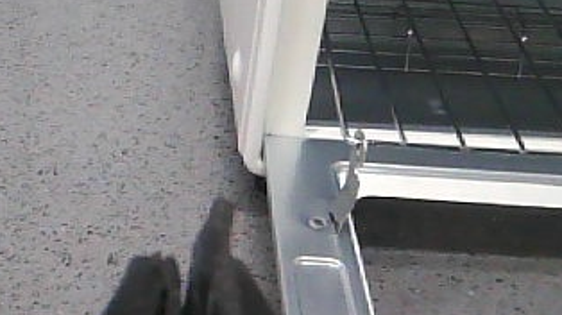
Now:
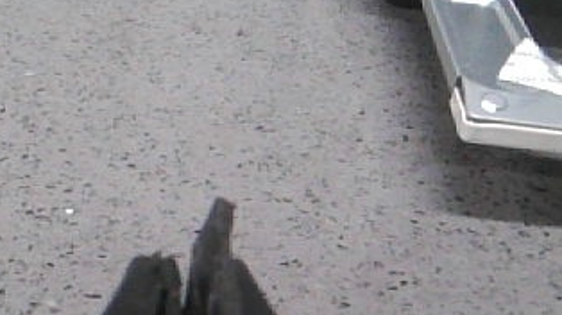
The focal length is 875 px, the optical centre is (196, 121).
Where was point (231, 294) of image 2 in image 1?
on the gripper
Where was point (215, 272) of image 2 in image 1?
on the gripper
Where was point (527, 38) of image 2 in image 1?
out of view
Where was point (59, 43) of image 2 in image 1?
out of view
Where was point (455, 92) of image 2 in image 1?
out of view
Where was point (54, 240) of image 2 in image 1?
out of view
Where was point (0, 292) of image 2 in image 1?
out of view
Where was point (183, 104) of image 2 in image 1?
out of view
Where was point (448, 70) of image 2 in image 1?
out of view
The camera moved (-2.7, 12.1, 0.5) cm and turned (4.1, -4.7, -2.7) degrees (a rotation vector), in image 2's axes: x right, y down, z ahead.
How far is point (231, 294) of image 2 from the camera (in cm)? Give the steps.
Same point in image 1: it moves with the camera, so can't triangulate
Depth by eye ≈ 10.5 cm
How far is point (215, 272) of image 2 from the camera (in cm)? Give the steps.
Same point in image 1: it moves with the camera, so can't triangulate
Depth by eye ≈ 11.3 cm
